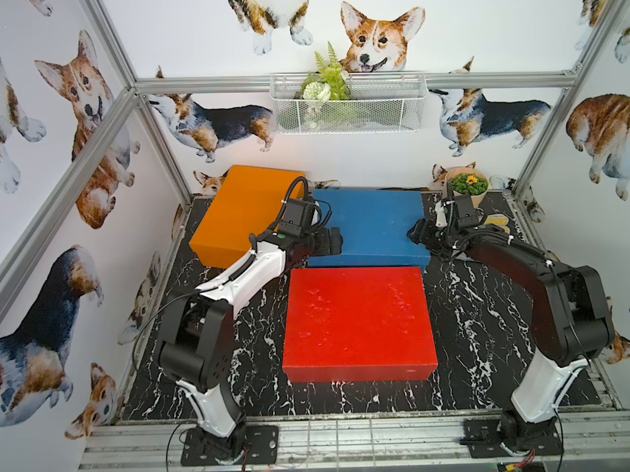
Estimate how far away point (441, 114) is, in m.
1.06
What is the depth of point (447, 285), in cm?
100.9
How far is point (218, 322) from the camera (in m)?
0.47
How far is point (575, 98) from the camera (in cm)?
96.8
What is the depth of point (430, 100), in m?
1.01
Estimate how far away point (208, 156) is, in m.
1.16
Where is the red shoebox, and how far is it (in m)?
(377, 324), 0.792 m
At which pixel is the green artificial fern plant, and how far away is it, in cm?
(328, 83), 84.0 cm
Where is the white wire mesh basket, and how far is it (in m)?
(303, 103), 0.855 m
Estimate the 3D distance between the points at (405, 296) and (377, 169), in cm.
51.7
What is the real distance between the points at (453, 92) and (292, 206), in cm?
61.8
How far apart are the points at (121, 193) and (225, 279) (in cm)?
51.3
